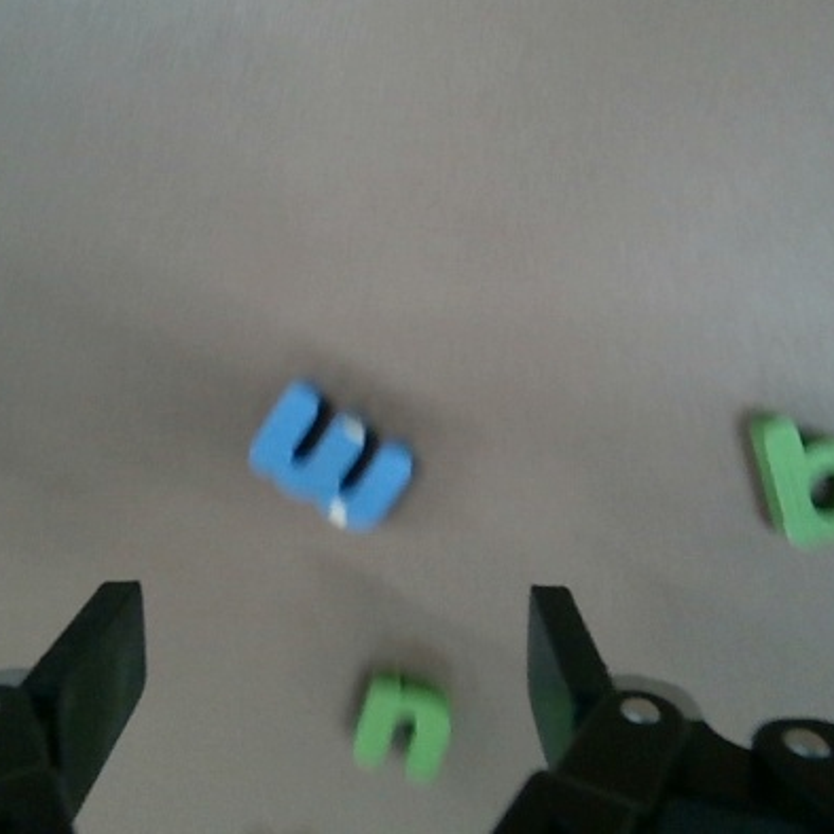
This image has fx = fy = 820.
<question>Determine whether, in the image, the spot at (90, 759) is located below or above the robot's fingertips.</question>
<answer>Below.</answer>
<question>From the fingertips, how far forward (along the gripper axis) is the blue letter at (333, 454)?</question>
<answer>Around 4cm.</answer>
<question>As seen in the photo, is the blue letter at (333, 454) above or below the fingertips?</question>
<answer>Above.</answer>
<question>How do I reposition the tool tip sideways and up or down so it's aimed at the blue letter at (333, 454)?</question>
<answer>Left by 0cm and up by 3cm.</answer>
